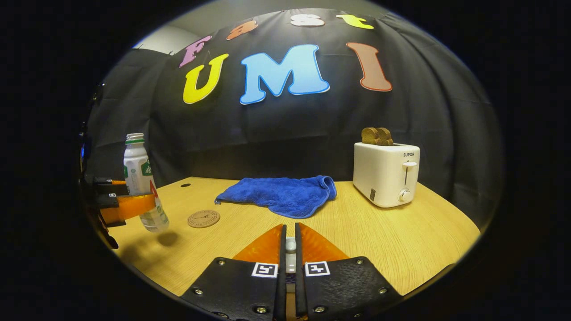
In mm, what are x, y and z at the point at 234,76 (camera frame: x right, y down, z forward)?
(-223, -432, 476)

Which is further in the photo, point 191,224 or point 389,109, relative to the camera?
point 389,109

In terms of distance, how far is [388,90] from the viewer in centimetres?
40.3

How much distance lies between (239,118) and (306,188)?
39.1cm

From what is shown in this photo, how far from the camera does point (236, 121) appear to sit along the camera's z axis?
1.702 ft

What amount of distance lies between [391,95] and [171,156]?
3.676ft

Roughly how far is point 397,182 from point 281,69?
1.864 feet

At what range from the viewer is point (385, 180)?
0.244m

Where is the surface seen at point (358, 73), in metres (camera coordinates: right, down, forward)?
(0.292, -0.416, 0.409)

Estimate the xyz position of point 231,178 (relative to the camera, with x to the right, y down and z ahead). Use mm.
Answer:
(-242, 71, 596)

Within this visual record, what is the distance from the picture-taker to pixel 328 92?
44.0 centimetres

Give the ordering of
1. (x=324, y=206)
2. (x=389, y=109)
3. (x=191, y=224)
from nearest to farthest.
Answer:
(x=191, y=224)
(x=324, y=206)
(x=389, y=109)

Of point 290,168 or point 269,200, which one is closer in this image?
point 269,200

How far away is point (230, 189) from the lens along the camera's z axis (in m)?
0.429

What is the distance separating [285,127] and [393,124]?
0.436 m

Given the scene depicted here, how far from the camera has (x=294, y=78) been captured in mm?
444

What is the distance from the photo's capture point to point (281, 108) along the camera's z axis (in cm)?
47.6

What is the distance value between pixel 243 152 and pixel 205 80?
0.482m

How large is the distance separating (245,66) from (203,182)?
0.629 m

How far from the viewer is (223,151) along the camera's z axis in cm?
56.3

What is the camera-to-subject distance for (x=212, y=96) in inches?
20.26

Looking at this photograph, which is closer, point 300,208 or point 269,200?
point 300,208

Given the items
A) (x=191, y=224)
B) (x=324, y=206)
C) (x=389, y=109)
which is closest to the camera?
(x=191, y=224)
